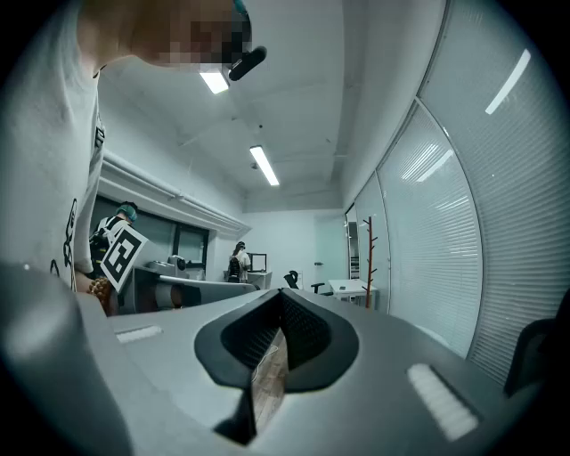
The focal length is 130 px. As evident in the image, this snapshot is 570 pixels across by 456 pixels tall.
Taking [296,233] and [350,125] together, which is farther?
[296,233]

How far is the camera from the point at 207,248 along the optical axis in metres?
3.18

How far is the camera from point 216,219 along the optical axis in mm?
2958

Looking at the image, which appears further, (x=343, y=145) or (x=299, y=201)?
(x=299, y=201)

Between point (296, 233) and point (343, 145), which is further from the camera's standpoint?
point (296, 233)

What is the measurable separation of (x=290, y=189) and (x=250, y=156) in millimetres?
1609

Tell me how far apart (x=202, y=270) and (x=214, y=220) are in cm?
131.5

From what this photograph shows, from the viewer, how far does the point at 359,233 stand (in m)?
2.46

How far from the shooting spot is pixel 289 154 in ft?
9.45

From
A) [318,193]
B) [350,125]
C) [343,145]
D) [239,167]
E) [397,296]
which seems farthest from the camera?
[318,193]

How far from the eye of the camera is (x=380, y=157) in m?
1.42

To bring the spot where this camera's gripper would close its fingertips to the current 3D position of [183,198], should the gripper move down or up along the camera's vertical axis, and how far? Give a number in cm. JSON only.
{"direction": "up", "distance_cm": 44.0}

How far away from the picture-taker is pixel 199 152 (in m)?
2.44

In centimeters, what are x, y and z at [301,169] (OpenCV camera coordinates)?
(43.9, -139.6, 341.7)

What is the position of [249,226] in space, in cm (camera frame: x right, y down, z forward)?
(-103.1, 13.4, 385.8)

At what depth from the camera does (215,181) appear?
2979mm

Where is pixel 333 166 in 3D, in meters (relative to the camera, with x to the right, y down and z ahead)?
(1.282, -1.456, 3.284)

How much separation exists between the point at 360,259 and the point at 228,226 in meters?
3.21

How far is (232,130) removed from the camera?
7.064 feet

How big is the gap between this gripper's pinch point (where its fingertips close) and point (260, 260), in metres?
3.55

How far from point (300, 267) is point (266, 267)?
35.91 inches

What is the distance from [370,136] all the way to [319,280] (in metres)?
3.29

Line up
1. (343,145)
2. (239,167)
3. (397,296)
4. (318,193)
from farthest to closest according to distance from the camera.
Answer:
(318,193) > (239,167) > (343,145) > (397,296)

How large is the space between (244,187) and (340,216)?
3019 mm

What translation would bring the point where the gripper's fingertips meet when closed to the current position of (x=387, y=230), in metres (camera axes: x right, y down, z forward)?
(1.305, 0.050, 1.344)

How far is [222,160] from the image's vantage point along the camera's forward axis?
290.5 cm

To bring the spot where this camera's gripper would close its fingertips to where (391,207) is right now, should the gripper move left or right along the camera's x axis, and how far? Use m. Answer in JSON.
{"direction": "right", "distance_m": 1.293}
